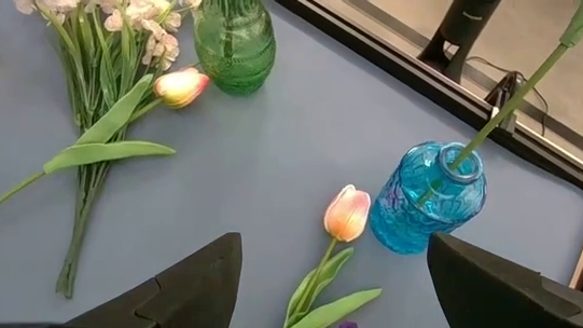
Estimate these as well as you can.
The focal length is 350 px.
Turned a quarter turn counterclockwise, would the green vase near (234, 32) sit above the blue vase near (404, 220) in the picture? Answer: no
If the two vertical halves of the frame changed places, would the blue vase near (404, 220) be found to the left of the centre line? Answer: yes
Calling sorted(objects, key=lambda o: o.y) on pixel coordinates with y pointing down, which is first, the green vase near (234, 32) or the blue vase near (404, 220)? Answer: the green vase
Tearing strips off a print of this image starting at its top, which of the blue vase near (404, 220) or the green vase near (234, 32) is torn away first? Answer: the green vase
